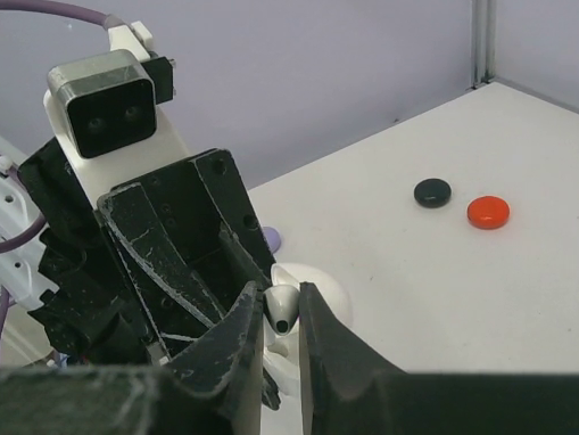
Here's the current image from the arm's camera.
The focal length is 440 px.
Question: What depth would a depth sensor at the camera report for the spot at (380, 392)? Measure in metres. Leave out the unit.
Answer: 0.04

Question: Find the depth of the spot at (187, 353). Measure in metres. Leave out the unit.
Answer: 0.09

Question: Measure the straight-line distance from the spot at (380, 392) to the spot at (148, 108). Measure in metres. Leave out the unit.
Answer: 0.21

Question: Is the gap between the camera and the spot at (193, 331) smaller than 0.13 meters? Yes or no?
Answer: no

